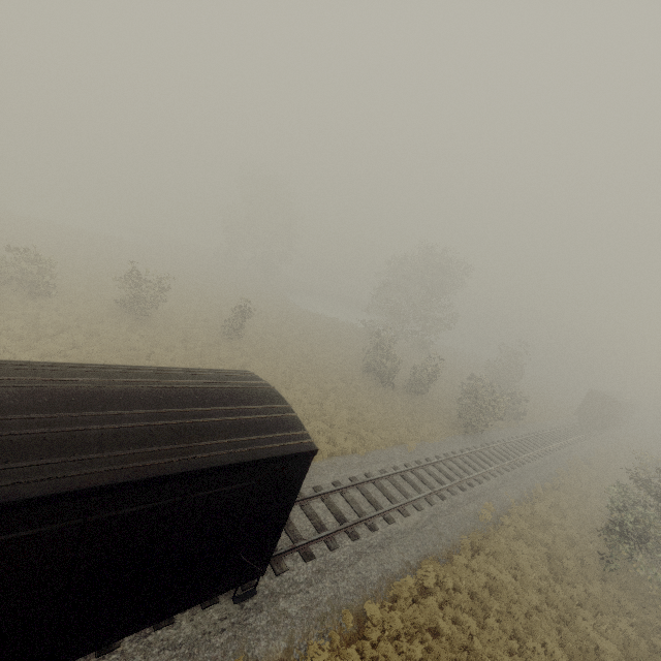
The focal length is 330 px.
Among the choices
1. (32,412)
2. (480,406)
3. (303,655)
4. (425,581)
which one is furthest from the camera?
(480,406)

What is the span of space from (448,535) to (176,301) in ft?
87.0

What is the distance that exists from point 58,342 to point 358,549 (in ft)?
56.3

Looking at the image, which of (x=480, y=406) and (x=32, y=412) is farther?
(x=480, y=406)

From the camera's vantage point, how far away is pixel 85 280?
2655 centimetres

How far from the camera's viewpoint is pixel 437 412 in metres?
28.8

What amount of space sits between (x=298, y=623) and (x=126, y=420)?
7.15 m

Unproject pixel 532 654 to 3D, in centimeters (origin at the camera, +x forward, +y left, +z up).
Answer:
(1037, -633, -1016)

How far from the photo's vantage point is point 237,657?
288 inches

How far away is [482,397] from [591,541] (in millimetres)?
9871

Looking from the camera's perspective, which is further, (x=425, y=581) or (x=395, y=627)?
(x=425, y=581)

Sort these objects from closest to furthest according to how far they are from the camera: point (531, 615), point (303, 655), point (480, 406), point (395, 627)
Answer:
1. point (303, 655)
2. point (395, 627)
3. point (531, 615)
4. point (480, 406)

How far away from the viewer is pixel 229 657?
726 centimetres

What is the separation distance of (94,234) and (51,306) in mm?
28481

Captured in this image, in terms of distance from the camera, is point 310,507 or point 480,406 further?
point 480,406

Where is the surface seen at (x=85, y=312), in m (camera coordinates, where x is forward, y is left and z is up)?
(20.81, 15.45, 1.14)

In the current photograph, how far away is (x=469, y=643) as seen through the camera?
9.85m

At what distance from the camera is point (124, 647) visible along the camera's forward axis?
21.9ft
